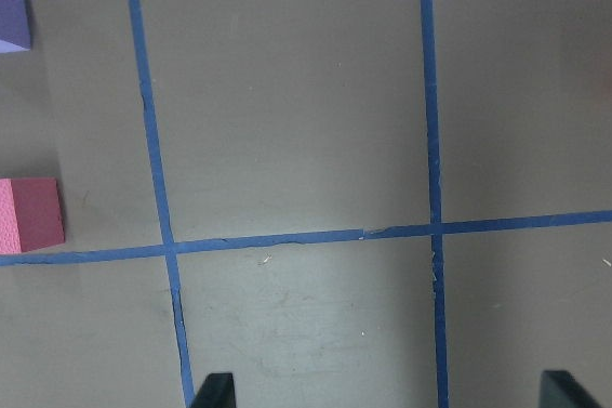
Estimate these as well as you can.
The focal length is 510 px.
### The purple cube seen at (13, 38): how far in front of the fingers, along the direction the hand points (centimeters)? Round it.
28

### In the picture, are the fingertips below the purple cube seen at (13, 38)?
yes

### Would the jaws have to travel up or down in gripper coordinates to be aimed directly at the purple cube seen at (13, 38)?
up

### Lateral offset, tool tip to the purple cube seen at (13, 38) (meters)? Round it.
0.29 to the left

